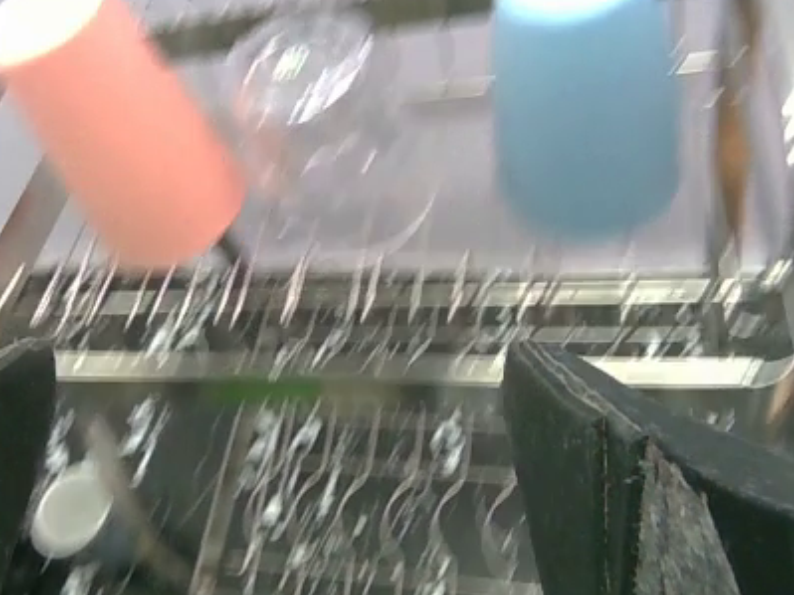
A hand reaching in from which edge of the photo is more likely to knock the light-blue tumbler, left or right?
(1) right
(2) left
1

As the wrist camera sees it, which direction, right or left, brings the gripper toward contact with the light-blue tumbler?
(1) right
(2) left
1

